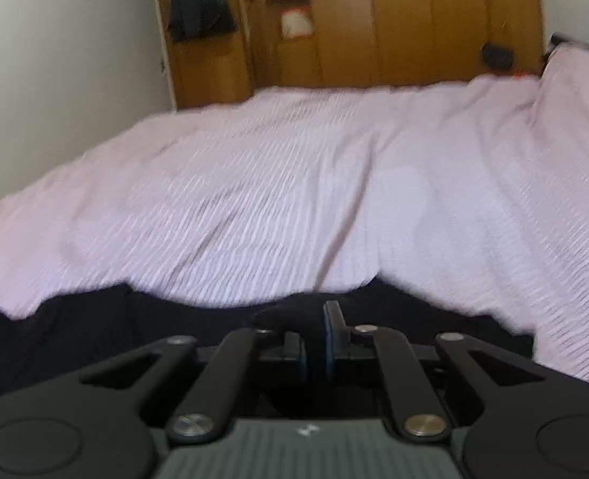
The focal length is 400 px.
[request] Find the distance between pixel [98, 9] and the camera.
A) 3.63 m
B) 2.13 m
[reply] B
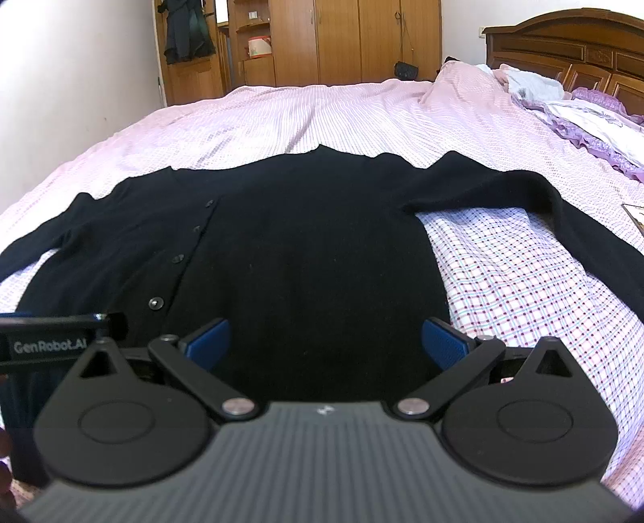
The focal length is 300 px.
[request] Find the distance between pixel [258, 9] and the camera.
A) 2.22 m
B) 1.30 m
[reply] A
